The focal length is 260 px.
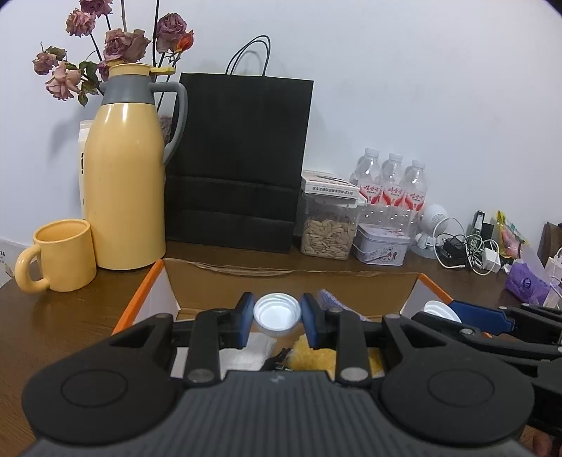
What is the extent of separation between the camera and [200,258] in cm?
43.7

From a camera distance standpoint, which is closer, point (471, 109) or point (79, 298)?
point (79, 298)

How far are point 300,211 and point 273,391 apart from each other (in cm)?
46.2

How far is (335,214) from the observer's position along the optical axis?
473 millimetres

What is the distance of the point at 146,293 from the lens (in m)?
0.209

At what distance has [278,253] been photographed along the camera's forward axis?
0.500 metres

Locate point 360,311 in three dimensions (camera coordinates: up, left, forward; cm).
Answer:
(-10.1, -10.7, 32.2)

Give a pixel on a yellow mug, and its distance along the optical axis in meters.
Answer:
(59, 255), 0.252 meters

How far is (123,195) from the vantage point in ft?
1.049

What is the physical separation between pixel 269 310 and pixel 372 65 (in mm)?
597

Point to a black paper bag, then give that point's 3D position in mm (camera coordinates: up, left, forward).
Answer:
(239, 165), at (124, 71, 456)

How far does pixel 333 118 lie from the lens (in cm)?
53.4

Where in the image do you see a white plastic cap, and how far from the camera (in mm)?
(277,316), 142 mm

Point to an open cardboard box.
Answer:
(291, 284)

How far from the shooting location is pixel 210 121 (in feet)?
1.419

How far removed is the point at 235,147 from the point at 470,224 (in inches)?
27.21

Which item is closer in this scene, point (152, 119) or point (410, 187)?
point (152, 119)

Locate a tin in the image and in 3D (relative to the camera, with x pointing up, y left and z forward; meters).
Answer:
(381, 248), at (-0.026, -0.203, 0.491)

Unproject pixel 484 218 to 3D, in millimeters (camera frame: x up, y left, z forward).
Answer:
(51, -636, 624)

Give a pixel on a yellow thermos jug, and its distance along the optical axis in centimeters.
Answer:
(126, 175), 31.4 centimeters

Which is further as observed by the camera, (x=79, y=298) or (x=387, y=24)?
(x=387, y=24)

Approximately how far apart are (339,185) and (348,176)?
0.546ft

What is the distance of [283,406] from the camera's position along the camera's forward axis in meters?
0.049
